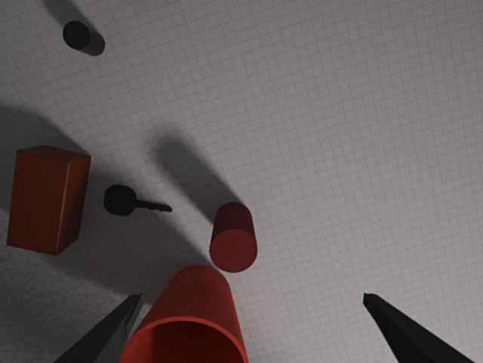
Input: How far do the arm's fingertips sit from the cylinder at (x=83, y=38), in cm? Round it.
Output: around 21 cm
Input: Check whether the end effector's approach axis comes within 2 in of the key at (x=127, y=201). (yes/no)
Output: no
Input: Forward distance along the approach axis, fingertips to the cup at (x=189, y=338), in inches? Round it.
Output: around 5 in
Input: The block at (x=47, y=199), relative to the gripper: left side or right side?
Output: left
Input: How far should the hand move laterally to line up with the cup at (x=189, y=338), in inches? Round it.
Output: left: 2 in
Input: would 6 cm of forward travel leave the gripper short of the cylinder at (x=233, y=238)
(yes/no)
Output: yes
